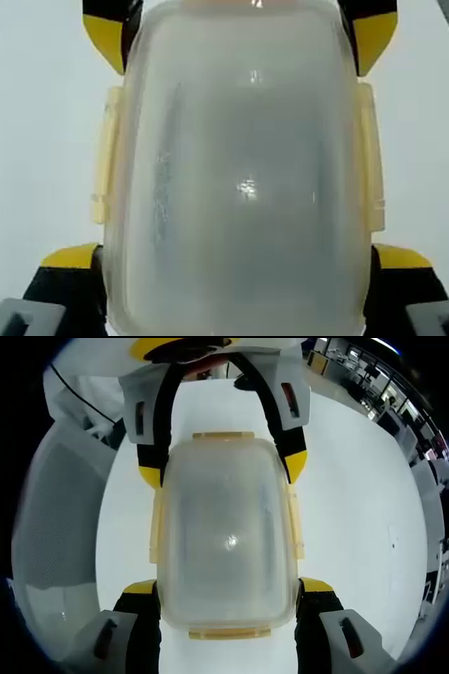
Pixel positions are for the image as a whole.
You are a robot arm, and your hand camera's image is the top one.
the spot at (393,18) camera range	82 mm
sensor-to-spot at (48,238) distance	187 mm
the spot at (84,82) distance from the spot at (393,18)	232 mm
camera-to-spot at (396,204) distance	156 mm
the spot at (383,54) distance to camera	176 mm
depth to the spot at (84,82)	207 mm
